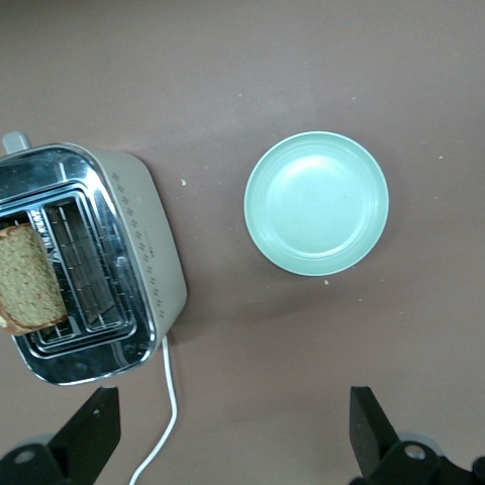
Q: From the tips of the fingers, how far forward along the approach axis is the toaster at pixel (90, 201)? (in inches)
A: 9
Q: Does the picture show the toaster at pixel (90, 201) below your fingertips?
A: no
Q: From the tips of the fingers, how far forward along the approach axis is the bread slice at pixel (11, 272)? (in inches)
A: 8
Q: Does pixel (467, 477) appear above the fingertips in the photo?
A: no
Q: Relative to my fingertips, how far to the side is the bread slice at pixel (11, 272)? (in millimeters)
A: left by 229
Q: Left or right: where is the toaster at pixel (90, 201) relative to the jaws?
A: left
